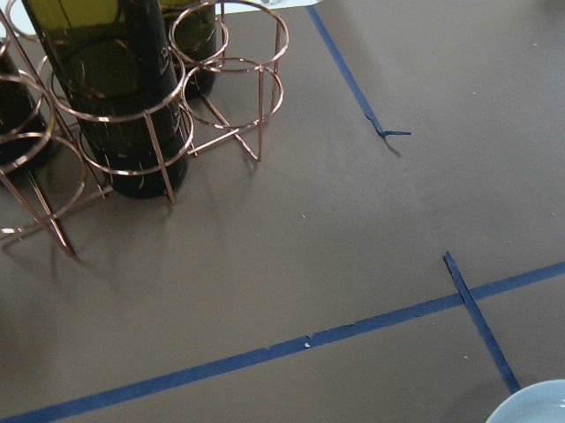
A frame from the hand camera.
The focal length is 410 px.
is pixel 479,40 further away than 100 cm from cam
Answer yes or no.
Answer:
no
Report the point-to-point distance between pixel 261,200 and pixel 286,272.
Answer:
7.1 cm
From the camera's point of view, is pixel 544,285 or pixel 545,407 farther away?
Answer:
pixel 544,285
Q: distance between pixel 545,407 and pixel 544,285?
Answer:
10.4 cm
Estimate how far from the lens pixel 286,272 is.
Answer:
32.8 cm
